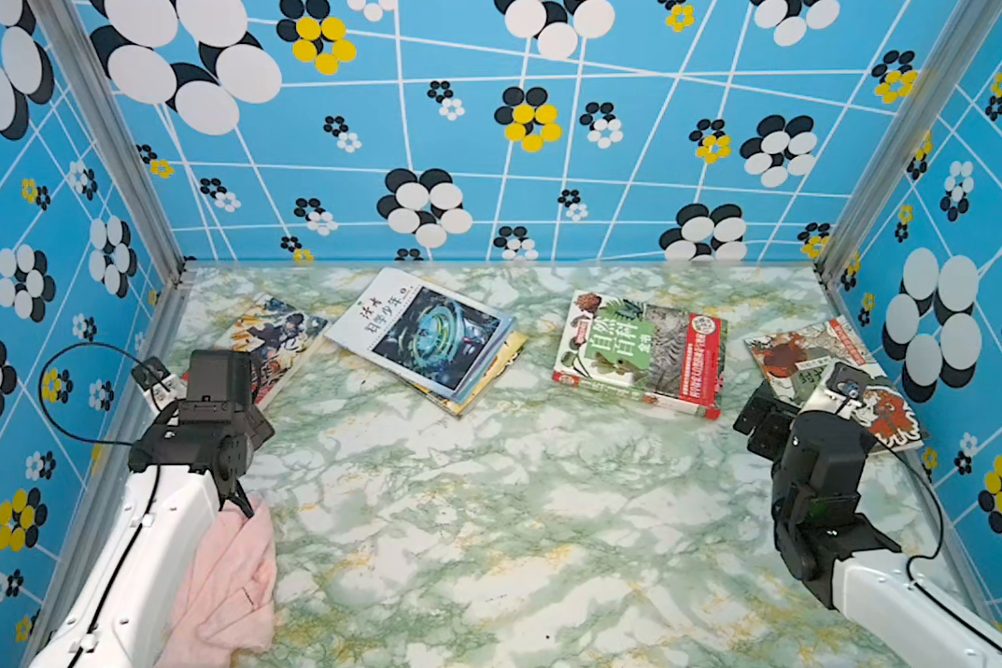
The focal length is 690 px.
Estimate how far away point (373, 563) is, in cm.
89.0
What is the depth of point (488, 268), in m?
1.234
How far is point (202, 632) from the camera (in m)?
0.816
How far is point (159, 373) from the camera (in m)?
0.729
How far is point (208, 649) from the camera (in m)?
0.807
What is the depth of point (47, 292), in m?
0.910
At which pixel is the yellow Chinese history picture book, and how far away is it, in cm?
(457, 406), 102.8 cm
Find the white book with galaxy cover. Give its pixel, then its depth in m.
(442, 341), 1.100 m
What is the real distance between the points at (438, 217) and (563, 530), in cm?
56.4
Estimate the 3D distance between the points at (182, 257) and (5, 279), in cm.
43.6
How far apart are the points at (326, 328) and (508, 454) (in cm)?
36.0
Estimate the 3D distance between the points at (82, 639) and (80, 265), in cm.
70.1
